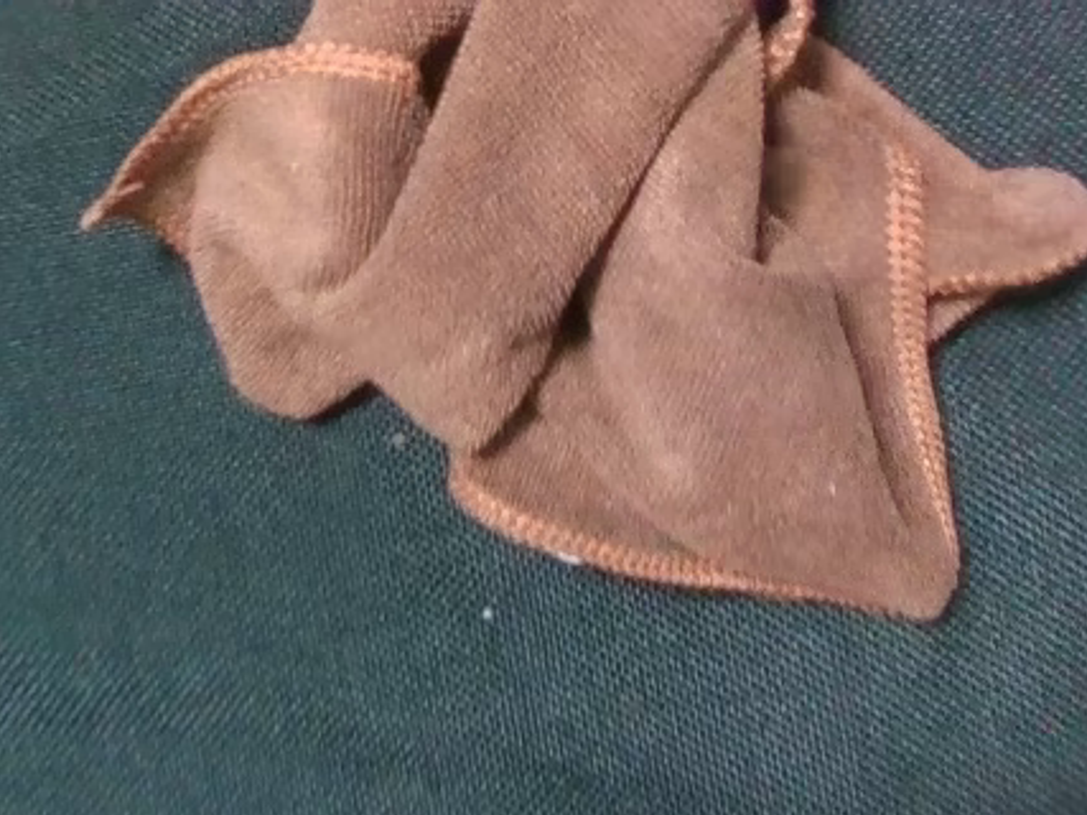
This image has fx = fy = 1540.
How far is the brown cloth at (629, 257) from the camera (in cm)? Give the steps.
Real size ≈ 14.2 cm
Opposite edges: (200, 76), (932, 385)
Size in the image = √((932 − 200)² + (385 − 76)²) = 795 px
Distance = focal length × real size ÷ size in the image = 1540 × 14.2 ÷ 795 = 27.5 cm
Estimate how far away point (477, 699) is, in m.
0.304
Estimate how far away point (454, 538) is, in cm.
30.4
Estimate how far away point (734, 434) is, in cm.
25.6
